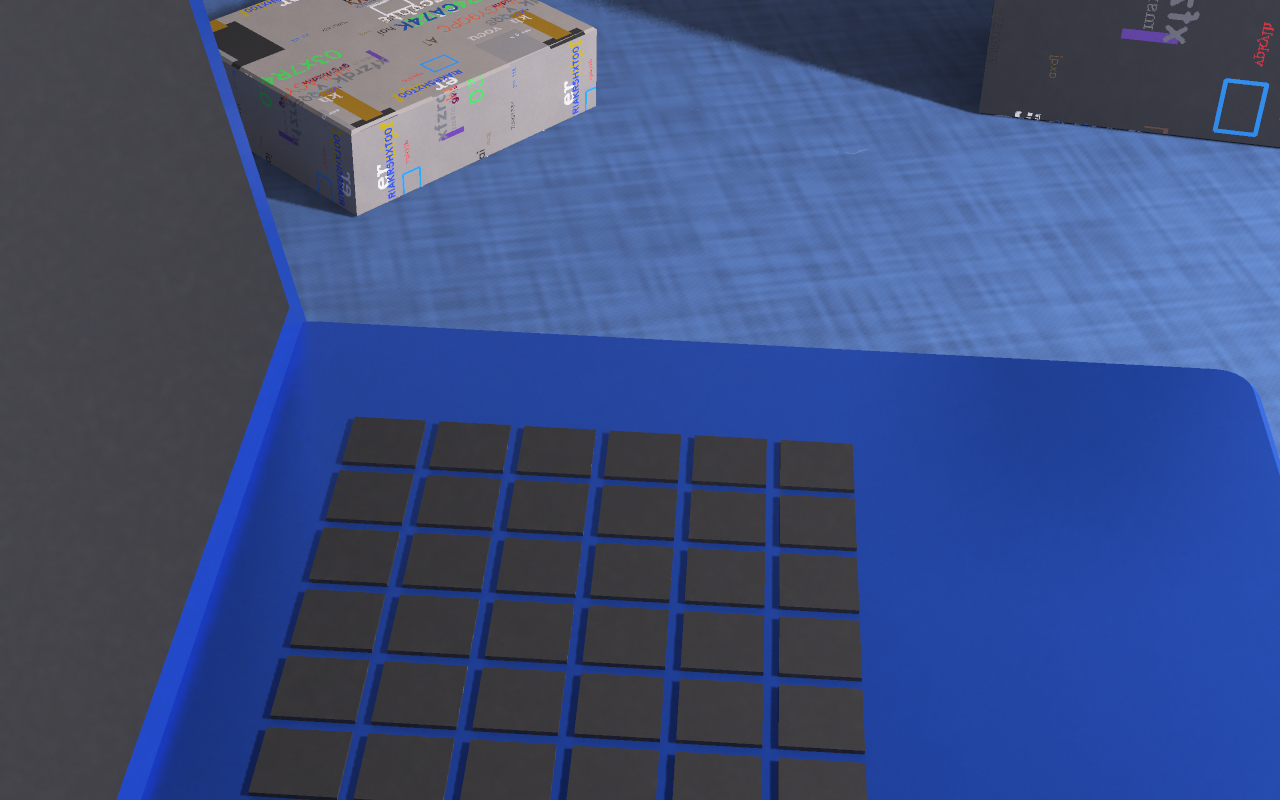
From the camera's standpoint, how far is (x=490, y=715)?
378mm

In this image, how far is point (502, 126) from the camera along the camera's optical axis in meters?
0.566

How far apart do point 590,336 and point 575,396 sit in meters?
0.024

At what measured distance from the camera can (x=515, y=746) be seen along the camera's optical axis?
14.62 inches

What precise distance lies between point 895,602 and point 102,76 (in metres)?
0.185

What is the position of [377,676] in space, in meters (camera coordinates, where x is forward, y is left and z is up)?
(0.386, 0.050, -0.053)

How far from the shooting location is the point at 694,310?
1.670 feet

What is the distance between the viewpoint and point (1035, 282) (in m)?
0.523

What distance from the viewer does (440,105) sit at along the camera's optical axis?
0.544 metres

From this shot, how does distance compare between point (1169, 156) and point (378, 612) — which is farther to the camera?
point (1169, 156)

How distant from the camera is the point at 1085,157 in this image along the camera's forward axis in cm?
57.5

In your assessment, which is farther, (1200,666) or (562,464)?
(562,464)

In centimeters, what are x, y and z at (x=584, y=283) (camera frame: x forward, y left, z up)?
(51.8, 1.4, 3.0)

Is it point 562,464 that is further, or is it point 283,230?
point 283,230

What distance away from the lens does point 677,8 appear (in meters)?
0.645

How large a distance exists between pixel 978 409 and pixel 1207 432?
0.051 meters

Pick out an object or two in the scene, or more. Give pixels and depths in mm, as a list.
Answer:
- box (400,86): 545 mm

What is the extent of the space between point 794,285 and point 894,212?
0.047 m
